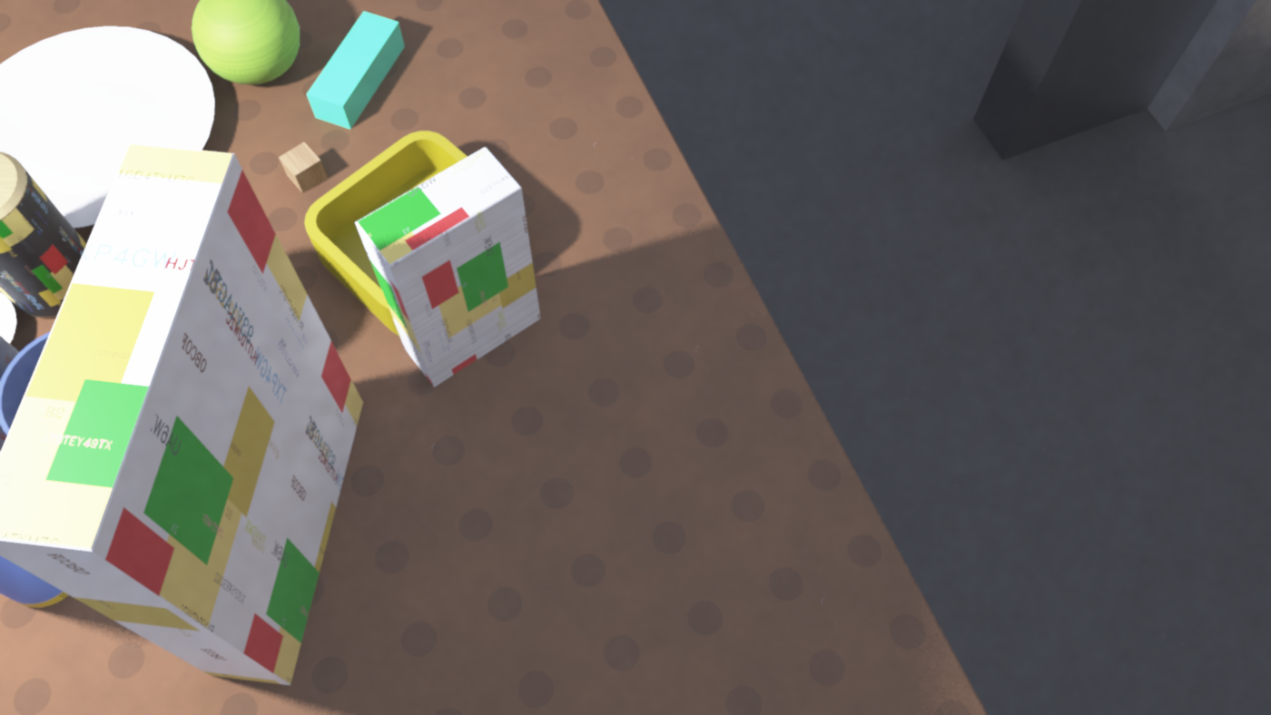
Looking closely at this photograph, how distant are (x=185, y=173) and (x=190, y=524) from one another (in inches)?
6.60

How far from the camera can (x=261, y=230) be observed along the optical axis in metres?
0.565

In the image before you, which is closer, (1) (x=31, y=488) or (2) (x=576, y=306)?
(1) (x=31, y=488)

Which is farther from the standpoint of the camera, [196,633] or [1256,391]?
[1256,391]

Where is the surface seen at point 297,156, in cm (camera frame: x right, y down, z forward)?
(-26.4, -15.7, 84.9)

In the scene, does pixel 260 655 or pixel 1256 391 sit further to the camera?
pixel 1256 391

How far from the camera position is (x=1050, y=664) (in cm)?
149.3

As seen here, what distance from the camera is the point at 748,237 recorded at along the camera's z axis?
181.0 centimetres

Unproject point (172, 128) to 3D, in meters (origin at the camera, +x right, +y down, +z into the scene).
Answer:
(-0.375, -0.186, 0.882)

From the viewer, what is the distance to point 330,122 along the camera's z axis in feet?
2.931

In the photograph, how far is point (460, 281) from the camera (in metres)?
0.700

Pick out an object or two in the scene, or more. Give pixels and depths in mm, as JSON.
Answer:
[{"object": "box", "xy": [455, 264], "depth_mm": 680}]

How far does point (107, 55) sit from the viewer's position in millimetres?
909

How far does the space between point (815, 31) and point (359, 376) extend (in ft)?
4.853

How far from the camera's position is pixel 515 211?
679 millimetres

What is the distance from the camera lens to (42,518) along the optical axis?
1.438ft

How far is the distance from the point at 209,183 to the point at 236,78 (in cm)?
40.9

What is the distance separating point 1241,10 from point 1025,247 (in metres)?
0.471
